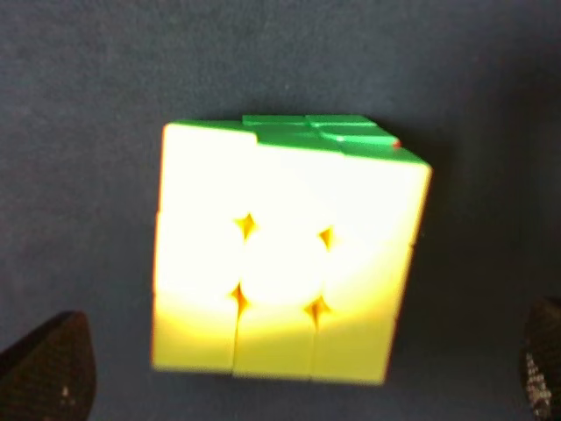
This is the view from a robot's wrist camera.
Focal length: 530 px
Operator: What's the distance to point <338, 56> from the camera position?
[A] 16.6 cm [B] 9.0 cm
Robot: A
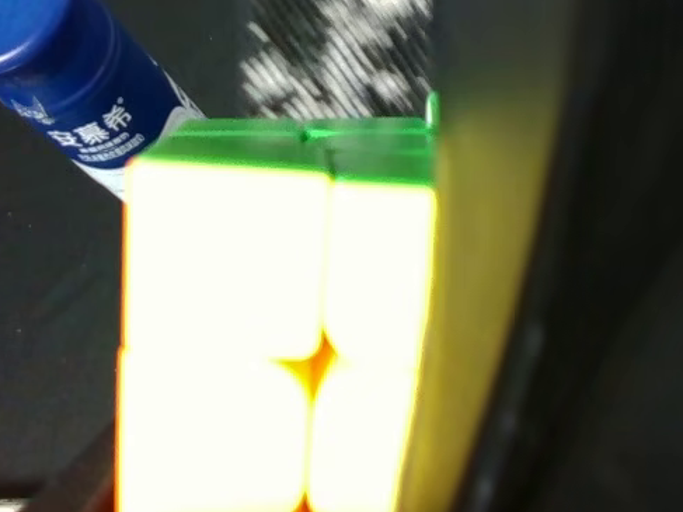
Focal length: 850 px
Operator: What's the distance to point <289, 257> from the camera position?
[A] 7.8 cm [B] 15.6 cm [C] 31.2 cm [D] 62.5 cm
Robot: A
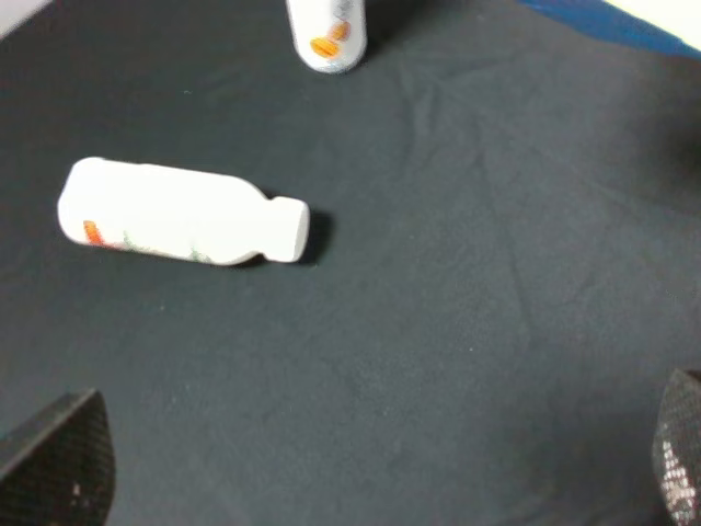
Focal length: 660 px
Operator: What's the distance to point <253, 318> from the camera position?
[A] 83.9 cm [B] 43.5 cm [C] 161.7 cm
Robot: B
